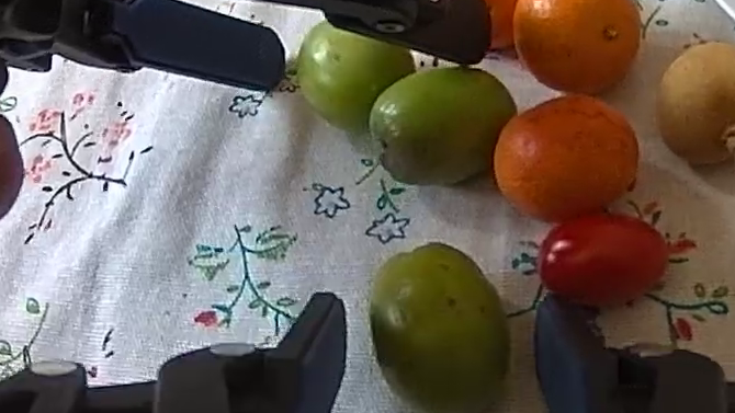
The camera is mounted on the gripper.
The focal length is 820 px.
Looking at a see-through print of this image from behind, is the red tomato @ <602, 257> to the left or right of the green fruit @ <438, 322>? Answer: Left
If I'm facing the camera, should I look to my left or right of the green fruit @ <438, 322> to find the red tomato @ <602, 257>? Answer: Left
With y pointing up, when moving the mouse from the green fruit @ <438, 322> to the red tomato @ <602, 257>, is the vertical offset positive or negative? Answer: Positive
